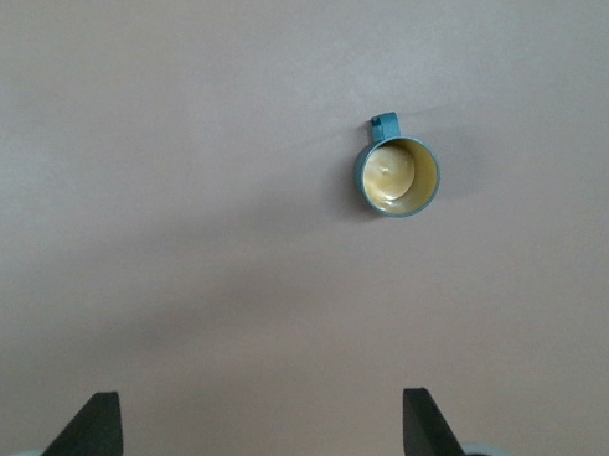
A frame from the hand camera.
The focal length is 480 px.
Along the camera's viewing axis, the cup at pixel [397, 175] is 22.8 inches out.
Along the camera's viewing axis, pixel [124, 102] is 22.3 inches out.
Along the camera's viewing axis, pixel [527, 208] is 23.2 inches out.
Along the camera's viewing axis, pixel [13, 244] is 23.5 inches out.
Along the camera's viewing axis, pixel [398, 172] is 22.8 inches out.
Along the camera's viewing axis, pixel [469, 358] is 24.6 inches out.
